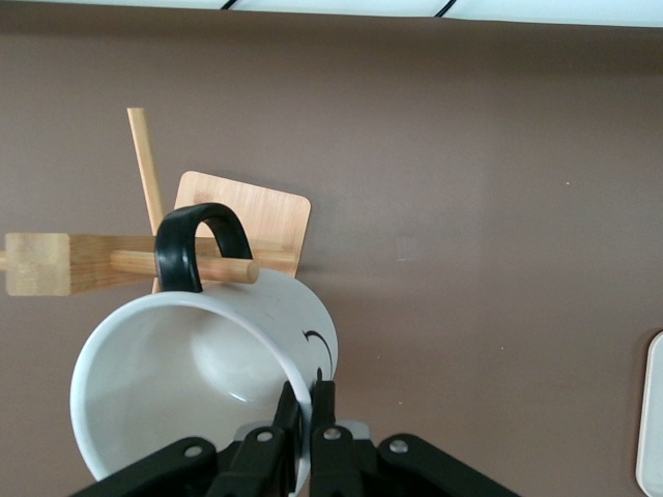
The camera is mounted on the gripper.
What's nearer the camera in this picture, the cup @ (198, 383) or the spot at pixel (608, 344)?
The cup @ (198, 383).

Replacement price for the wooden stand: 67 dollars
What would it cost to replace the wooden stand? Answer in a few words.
67 dollars

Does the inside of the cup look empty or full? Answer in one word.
Empty

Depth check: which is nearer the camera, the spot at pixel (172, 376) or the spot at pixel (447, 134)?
The spot at pixel (172, 376).

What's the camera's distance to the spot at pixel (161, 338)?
About 182 mm.

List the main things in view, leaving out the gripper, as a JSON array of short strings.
["white cup", "wooden rack", "brown surface", "white object at the right edge"]

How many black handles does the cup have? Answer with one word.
One

